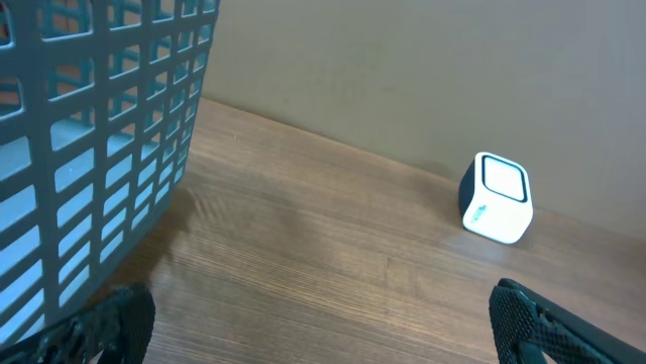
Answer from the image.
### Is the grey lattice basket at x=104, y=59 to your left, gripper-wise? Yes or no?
yes

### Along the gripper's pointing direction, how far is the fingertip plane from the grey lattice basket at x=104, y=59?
approx. 8.6 cm

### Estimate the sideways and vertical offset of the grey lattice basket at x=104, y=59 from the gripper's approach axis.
9.9 cm left, 5.8 cm up

